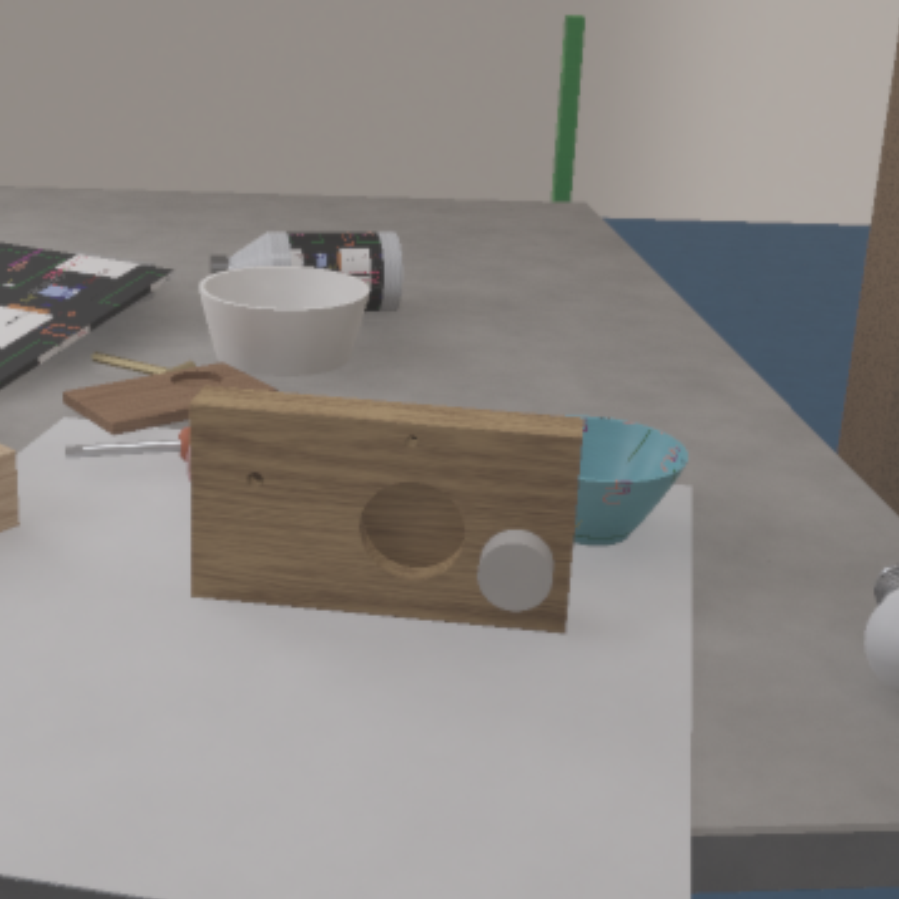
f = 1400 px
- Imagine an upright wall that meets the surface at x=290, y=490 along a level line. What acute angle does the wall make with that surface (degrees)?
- 0 degrees.
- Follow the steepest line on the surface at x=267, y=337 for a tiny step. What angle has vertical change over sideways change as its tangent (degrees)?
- 76 degrees.
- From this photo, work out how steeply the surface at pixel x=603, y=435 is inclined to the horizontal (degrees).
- 65 degrees.
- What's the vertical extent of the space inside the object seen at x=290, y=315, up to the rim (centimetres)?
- 4.7 centimetres.
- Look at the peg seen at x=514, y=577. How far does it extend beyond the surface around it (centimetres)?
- 1.5 centimetres.
